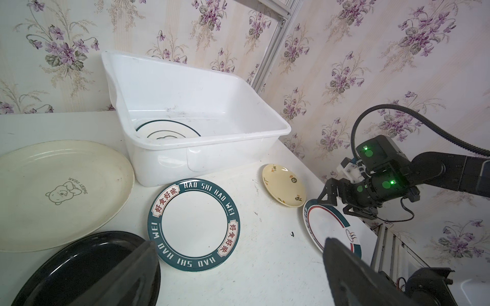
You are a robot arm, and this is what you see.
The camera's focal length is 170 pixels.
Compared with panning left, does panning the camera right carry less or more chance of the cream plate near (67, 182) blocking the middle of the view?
Less

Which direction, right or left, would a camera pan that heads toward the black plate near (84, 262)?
Left

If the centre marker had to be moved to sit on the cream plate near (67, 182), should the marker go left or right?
Left

